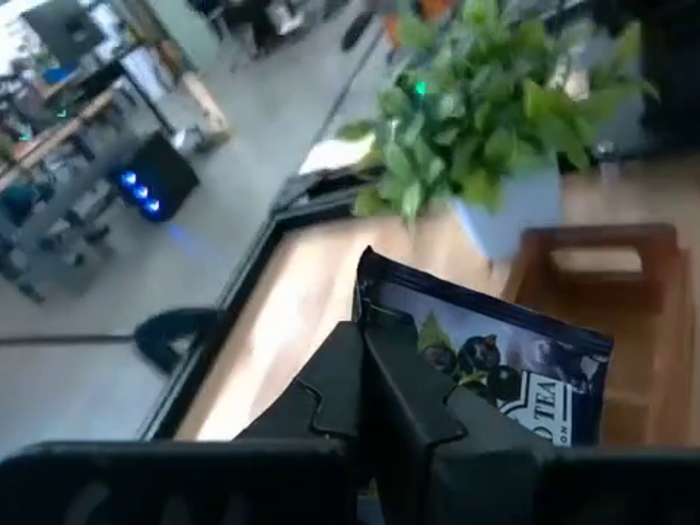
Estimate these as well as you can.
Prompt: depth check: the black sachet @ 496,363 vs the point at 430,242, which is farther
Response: The point at 430,242 lies farther out.

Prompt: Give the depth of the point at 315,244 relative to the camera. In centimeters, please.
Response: Close to 46.9cm.

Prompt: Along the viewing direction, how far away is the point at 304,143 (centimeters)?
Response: Its depth is about 325.1cm.

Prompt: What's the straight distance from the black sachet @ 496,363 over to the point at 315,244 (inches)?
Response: approx 13.9in

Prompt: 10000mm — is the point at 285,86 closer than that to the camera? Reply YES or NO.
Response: YES.

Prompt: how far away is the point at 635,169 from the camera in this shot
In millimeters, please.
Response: The point at 635,169 sits about 339mm away.

